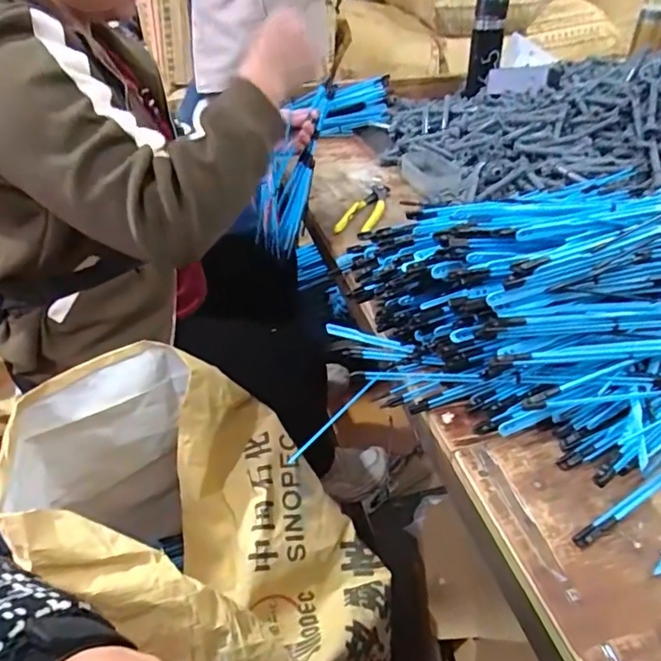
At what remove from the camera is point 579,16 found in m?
2.363

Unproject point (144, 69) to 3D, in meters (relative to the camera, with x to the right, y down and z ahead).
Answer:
(-0.270, -0.378, 0.792)

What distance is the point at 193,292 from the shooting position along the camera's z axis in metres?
0.861

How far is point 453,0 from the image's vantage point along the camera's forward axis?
2196mm

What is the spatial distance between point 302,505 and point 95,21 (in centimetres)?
69.3

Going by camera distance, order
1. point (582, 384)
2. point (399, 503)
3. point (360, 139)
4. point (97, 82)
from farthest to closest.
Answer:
point (399, 503) > point (360, 139) > point (97, 82) > point (582, 384)

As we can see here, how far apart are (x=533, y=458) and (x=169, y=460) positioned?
21.35 inches

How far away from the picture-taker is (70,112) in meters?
0.535

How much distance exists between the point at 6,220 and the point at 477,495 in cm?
61.3

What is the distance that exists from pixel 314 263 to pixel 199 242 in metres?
0.891

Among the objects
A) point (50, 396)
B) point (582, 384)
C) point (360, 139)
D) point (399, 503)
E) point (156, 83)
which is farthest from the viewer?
point (399, 503)

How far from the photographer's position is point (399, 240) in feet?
1.797

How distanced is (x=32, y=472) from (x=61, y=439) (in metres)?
0.050

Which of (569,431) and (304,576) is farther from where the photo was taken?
(304,576)

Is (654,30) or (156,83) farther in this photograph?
(654,30)

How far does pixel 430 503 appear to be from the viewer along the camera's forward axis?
1025 mm

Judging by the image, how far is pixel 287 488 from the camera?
77.9 centimetres

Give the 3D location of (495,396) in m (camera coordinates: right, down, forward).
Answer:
(0.143, 0.057, 0.474)

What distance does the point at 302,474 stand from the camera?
31.31 inches

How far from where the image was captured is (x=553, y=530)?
0.392 metres

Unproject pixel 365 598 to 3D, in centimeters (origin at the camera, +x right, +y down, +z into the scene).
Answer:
(4.6, 35.4, 72.1)

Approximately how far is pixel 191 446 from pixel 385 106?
84.2cm

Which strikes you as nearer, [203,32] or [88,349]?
[88,349]
